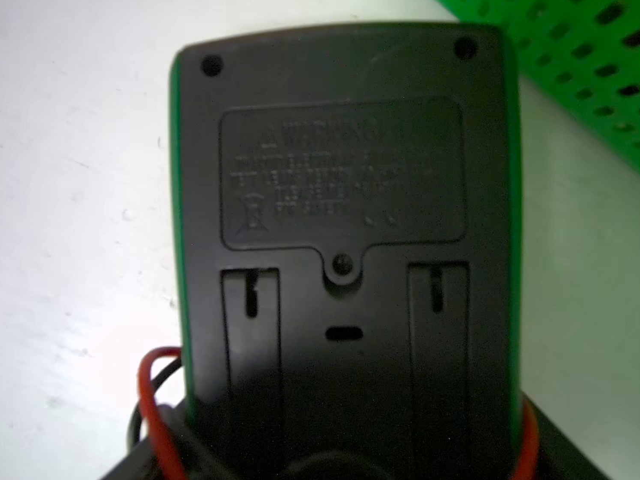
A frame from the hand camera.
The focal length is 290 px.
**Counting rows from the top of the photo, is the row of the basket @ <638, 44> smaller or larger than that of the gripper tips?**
The row number is smaller for the basket @ <638, 44>.

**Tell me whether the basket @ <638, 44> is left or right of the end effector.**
Looks like right.

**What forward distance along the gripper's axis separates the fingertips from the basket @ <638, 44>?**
I'd say 0.5 inches.

